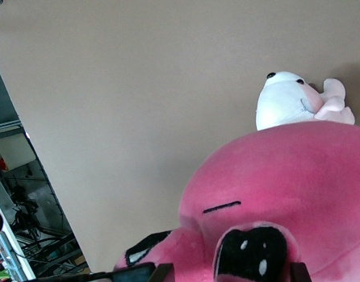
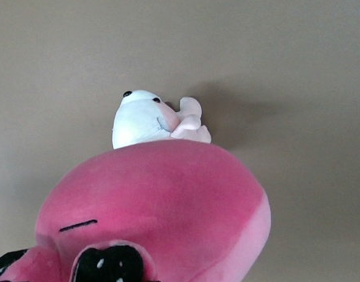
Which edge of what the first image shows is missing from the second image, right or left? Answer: left
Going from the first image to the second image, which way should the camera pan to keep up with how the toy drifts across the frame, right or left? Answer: left
